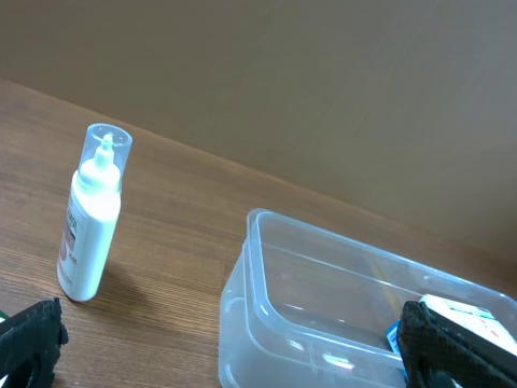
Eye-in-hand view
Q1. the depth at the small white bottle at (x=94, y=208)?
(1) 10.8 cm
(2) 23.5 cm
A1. (2)

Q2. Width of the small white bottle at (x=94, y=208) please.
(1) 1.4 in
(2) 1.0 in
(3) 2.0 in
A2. (1)

